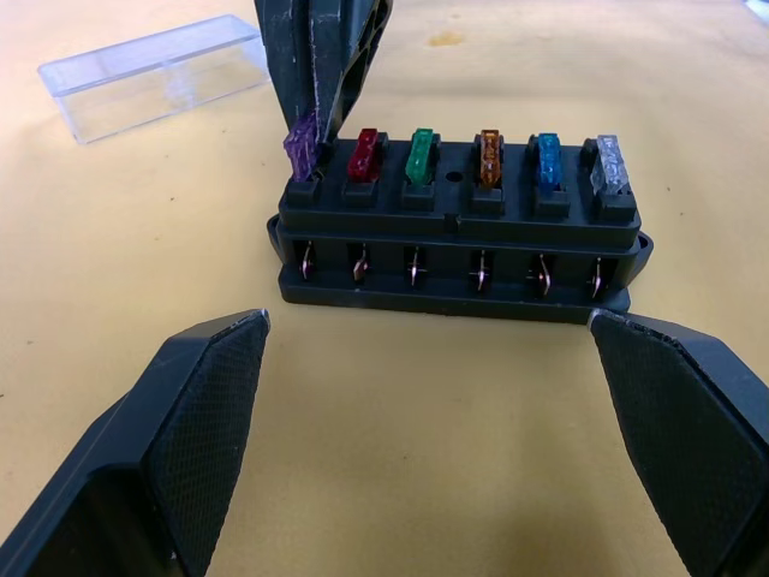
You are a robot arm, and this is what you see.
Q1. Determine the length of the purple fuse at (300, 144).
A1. 0.016 m.

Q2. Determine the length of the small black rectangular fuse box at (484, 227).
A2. 0.091 m.

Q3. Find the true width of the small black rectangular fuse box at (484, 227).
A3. 0.047 m.

